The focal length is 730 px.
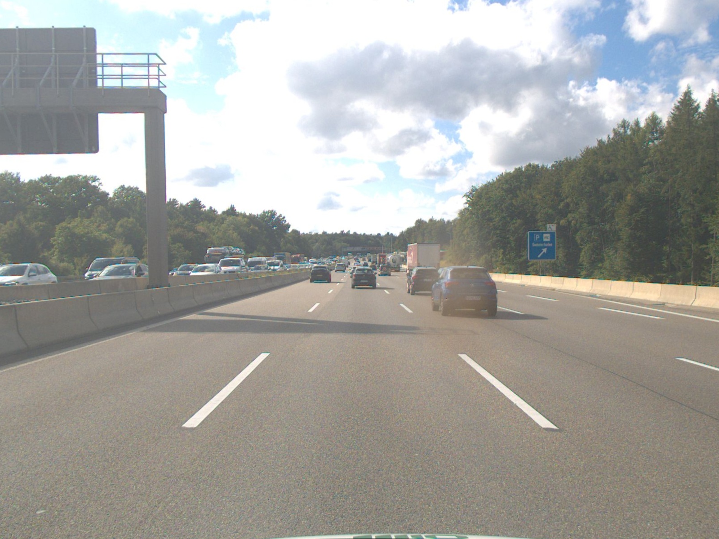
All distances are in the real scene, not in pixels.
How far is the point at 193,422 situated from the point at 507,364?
5811 millimetres

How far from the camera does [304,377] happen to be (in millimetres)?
10193

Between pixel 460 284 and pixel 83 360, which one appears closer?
pixel 83 360

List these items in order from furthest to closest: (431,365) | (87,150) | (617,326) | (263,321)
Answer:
(87,150) → (263,321) → (617,326) → (431,365)

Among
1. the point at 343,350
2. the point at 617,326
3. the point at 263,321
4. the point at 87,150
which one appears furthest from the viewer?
the point at 87,150

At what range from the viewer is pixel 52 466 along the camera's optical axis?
18.5 feet

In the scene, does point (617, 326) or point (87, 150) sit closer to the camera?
point (617, 326)

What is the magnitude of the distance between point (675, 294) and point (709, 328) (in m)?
12.7

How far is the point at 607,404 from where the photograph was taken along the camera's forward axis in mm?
8184

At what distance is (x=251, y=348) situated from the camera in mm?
13711

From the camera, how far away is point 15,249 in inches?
3091

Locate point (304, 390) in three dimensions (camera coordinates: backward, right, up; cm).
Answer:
(-920, -70, -146)

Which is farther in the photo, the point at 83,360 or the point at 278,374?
the point at 83,360

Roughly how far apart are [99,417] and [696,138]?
3259 inches

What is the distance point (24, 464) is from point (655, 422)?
579 centimetres

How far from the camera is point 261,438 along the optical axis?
659 cm

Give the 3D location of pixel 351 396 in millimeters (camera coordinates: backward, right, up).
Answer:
(-8671, -93, -1443)

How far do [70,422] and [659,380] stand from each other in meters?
7.45

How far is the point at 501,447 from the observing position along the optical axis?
20.8 feet

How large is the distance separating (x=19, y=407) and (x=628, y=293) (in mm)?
32639

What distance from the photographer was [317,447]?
6.26 m

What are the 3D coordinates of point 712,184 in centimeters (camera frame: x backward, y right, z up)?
(-7836, 3848, 878)

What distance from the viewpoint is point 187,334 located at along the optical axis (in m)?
16.6
